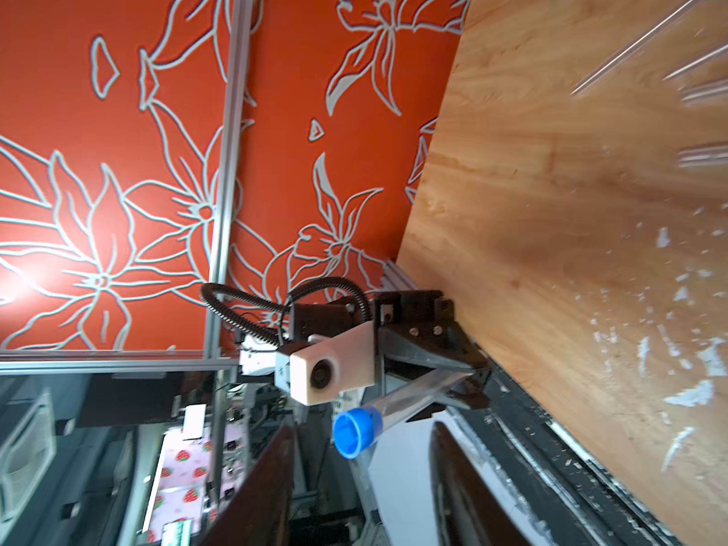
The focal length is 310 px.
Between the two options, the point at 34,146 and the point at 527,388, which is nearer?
the point at 527,388

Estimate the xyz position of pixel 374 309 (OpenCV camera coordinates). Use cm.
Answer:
(0.9, 2.9, 26.5)

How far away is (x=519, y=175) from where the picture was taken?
0.47m

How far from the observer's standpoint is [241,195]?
2.134ft

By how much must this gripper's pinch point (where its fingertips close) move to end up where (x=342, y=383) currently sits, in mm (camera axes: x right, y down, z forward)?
(-16, 23, 118)

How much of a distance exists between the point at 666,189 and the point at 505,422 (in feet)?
1.10

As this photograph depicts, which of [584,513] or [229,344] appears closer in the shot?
[584,513]

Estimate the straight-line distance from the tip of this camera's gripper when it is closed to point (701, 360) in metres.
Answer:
0.35

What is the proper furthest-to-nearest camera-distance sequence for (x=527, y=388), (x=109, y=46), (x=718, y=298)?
(x=109, y=46) > (x=527, y=388) > (x=718, y=298)

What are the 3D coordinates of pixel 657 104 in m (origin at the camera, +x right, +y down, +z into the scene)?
(0.310, -0.166, 0.320)

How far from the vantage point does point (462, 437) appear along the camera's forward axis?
52.8 cm

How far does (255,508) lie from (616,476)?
419mm

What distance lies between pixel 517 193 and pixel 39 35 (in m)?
0.78

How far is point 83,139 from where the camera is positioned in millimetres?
532

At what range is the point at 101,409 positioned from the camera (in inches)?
29.15

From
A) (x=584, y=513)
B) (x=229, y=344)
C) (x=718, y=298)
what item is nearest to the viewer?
(x=718, y=298)

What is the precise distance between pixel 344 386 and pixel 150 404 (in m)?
0.82

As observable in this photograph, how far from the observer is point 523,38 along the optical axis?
0.49 m

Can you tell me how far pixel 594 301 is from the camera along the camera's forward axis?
360mm

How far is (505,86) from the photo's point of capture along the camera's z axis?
1.684 ft

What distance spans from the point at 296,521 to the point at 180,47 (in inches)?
115.32

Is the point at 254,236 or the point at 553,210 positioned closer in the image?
the point at 553,210

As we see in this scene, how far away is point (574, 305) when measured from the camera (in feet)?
1.25

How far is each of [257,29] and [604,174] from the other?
23.86 inches

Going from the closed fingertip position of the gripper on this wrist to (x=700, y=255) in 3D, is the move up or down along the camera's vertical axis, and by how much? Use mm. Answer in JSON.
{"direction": "up", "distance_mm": 64}

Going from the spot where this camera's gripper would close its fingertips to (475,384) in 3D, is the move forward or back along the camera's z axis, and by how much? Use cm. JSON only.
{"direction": "forward", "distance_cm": 10.4}

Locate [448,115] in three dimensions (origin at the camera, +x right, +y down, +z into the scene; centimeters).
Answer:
(18.0, -31.4, 64.7)
